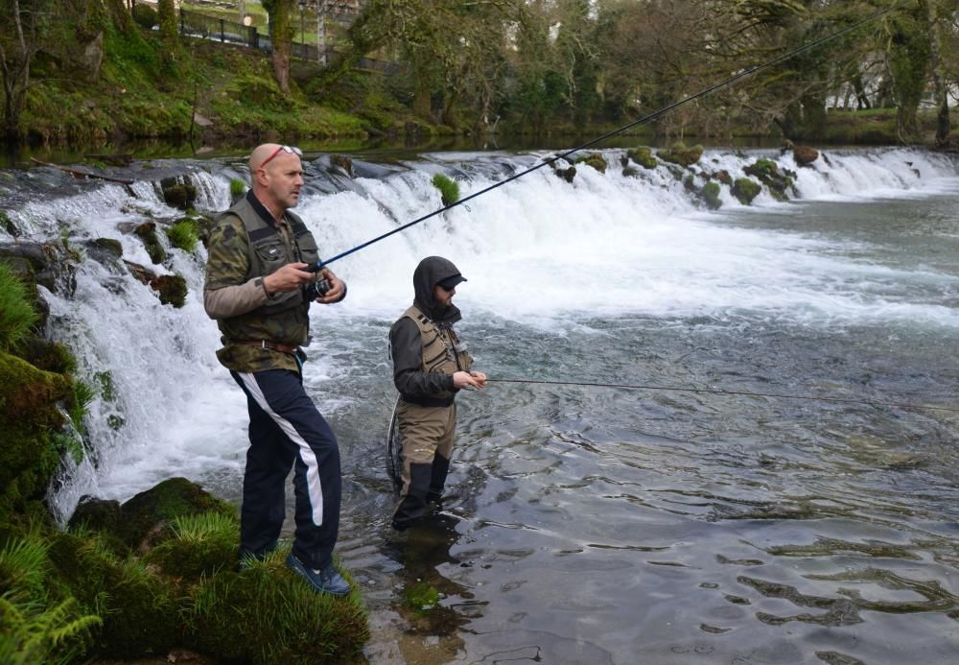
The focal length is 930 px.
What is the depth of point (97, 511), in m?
4.902
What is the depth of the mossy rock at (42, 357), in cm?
555.5
